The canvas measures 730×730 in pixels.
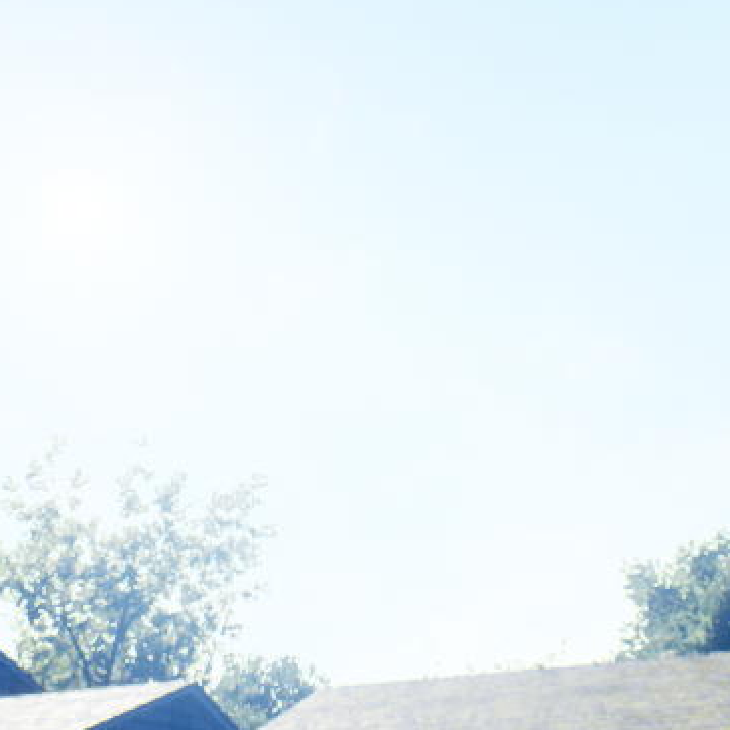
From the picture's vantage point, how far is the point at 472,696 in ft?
44.1

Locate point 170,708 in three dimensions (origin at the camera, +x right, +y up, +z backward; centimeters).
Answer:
(-454, -788, -1482)

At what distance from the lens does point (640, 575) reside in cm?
8094

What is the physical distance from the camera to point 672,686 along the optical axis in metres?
12.2

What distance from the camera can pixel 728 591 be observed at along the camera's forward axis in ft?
227

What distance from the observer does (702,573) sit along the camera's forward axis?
2683 inches

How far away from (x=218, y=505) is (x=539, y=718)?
110ft

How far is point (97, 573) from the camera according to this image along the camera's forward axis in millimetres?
36285

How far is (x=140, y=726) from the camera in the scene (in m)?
13.7

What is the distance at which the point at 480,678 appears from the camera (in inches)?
590

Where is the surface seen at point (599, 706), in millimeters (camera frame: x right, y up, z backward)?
(3990, -5889, -11551)

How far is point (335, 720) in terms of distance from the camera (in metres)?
13.0

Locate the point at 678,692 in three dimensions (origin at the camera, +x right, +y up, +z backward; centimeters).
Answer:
(542, -572, -1177)
